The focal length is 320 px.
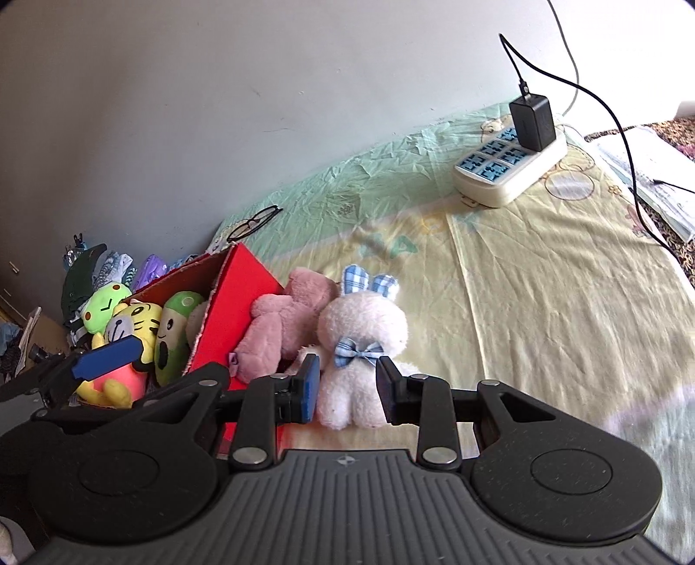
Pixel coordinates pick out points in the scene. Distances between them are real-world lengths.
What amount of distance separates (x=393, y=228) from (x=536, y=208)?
7.41 inches

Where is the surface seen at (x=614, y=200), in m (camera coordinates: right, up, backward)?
(0.304, 0.094, -0.268)

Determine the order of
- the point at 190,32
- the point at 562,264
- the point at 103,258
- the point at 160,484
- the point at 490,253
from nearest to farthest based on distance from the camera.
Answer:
the point at 160,484
the point at 562,264
the point at 490,253
the point at 190,32
the point at 103,258

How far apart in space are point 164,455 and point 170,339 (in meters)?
0.340

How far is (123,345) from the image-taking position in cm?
18.1

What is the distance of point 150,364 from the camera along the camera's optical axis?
347 millimetres

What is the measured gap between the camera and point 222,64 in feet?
1.612

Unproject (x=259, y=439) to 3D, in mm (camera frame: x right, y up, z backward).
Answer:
(-19, -33, -62)

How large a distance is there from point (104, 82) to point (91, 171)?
0.288 metres

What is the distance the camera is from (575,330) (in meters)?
0.224

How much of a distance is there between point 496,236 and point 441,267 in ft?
0.238

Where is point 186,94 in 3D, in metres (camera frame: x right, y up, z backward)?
(-0.338, 0.393, -0.534)

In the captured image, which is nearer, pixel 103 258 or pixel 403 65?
pixel 403 65

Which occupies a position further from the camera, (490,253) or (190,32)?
(190,32)

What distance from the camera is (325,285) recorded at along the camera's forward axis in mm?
354

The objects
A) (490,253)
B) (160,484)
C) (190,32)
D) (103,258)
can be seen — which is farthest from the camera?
(103,258)

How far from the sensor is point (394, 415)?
0.328 feet

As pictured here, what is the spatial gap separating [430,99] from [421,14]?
0.563ft

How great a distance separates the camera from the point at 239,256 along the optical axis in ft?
1.048

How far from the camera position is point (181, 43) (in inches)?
17.47

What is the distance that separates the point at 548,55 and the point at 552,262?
0.466m

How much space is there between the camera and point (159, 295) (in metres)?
0.403
